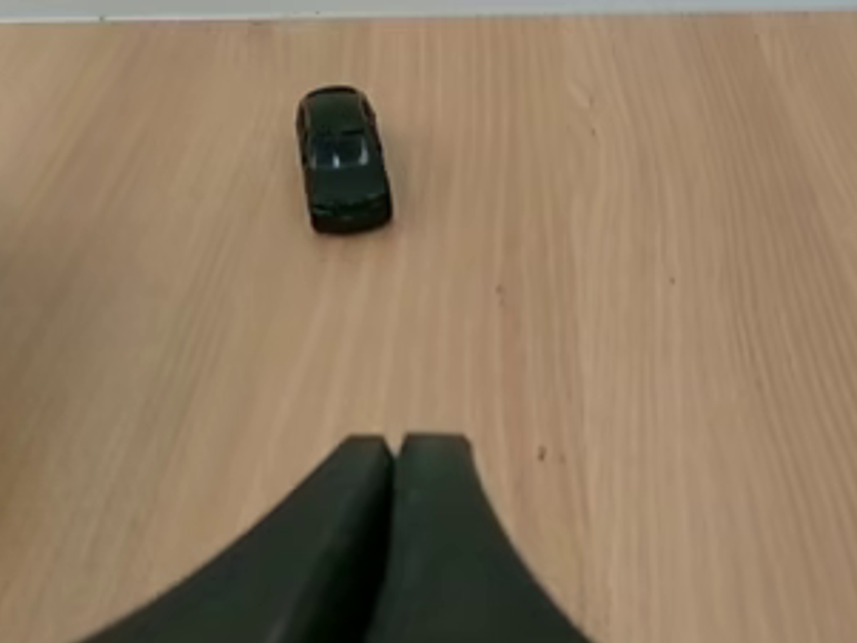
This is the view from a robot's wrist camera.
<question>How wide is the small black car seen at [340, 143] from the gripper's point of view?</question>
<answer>2.6 cm</answer>
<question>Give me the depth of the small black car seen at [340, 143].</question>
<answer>36.6 cm</answer>
